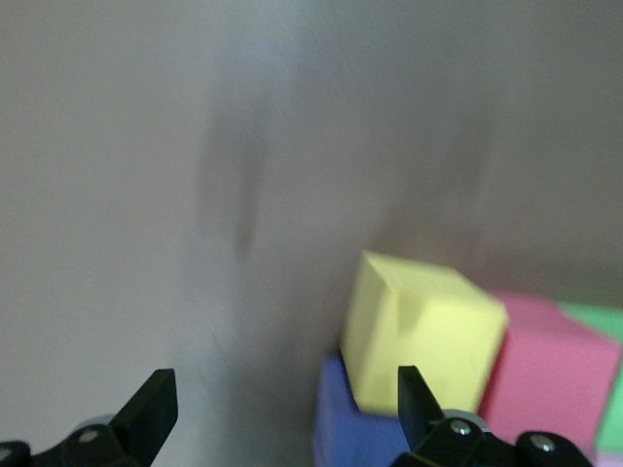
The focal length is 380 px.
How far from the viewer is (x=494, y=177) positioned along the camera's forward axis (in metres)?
0.223

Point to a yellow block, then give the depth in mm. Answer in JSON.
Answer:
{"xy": [421, 334], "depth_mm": 171}

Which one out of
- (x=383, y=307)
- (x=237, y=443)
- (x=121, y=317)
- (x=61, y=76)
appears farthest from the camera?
(x=237, y=443)

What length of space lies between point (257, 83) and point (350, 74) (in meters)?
0.051

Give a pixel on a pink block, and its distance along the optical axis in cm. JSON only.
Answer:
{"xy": [550, 365], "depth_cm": 18.2}

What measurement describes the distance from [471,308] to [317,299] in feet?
0.304

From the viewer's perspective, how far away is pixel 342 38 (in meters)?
0.202

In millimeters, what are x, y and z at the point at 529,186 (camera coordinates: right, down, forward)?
(130, -29, 226)

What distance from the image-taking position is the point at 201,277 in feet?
0.740

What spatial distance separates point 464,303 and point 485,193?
8.4cm

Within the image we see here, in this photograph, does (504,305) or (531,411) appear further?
(504,305)

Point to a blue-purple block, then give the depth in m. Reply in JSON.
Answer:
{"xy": [336, 428], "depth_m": 0.174}

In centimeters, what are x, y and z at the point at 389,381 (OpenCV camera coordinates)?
(3.6, 6.9, 17.6)

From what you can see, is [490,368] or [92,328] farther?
[92,328]

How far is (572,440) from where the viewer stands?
0.633 ft

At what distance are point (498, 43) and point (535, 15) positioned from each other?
24 millimetres

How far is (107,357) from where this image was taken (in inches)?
9.15

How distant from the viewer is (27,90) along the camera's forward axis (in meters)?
0.199

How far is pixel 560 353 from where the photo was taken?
0.595 feet

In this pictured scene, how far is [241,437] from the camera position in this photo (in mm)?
250
